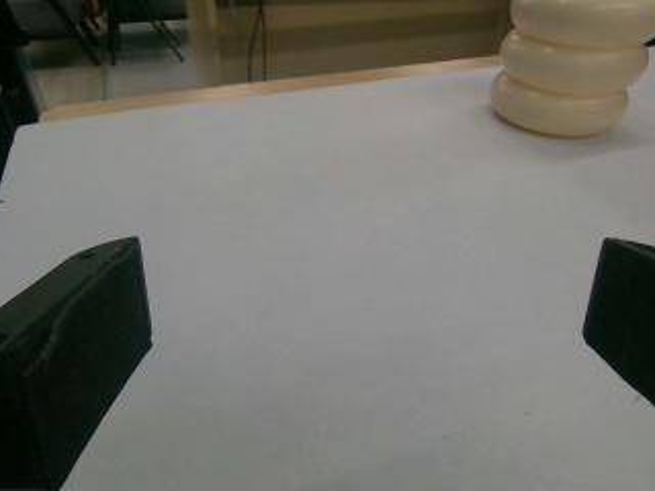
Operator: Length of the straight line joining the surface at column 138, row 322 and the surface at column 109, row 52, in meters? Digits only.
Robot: 3.574
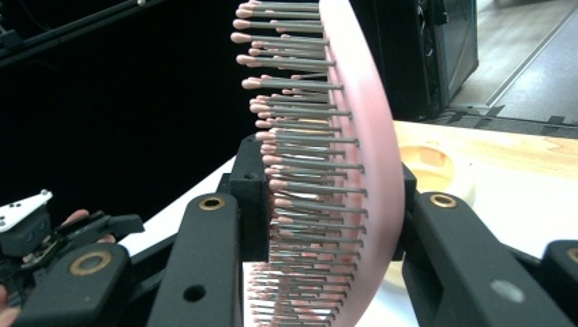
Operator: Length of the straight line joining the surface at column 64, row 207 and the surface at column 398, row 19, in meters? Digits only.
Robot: 1.580
